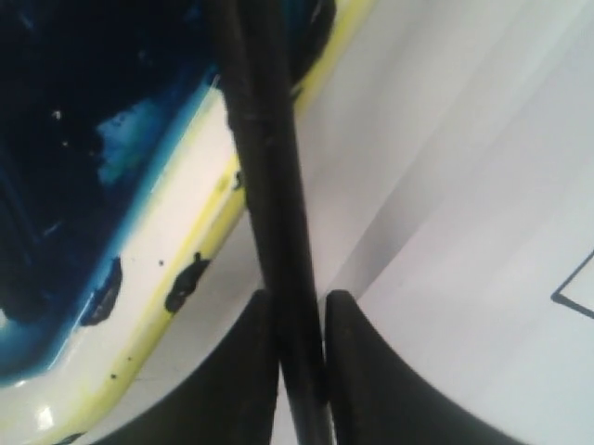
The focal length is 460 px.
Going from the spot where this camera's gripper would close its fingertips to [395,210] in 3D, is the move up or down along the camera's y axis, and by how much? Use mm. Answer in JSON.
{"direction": "up", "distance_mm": 29}

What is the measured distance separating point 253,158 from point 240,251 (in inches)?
1.22

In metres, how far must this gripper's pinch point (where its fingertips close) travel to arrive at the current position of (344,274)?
0.02

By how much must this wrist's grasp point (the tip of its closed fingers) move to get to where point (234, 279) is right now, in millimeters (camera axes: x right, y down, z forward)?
(-18, -12, -1)

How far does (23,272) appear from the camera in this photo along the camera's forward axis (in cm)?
9.5

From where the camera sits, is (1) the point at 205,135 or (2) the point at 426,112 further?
(2) the point at 426,112

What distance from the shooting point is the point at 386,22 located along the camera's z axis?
100 millimetres

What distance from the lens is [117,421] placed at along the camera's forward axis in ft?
0.43

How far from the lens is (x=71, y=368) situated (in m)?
0.11

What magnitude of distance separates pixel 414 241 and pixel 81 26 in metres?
0.10

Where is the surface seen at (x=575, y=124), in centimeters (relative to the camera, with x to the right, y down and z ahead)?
(8.2, -2.3, 13.5)

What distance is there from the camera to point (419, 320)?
0.510 ft

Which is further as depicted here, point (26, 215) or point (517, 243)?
point (517, 243)

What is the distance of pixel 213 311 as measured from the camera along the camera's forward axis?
12.3 centimetres

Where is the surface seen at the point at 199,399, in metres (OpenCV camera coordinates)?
(-0.015, 0.030, 0.071)

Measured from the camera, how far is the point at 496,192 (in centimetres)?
13.8

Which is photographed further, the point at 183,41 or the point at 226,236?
the point at 226,236

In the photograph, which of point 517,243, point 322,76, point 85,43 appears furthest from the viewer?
point 517,243

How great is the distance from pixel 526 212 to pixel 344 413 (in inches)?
3.72

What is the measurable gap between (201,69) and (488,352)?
0.16 metres

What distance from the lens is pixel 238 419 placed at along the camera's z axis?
0.213ft

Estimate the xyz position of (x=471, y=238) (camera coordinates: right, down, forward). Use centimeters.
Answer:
(5.5, 1.2, 14.4)

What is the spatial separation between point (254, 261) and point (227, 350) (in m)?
0.04

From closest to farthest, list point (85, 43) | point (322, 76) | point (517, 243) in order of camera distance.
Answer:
point (85, 43)
point (322, 76)
point (517, 243)

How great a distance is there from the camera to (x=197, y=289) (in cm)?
11.6

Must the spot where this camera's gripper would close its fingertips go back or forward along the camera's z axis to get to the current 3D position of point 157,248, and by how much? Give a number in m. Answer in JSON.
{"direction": "back", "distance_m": 0.021}
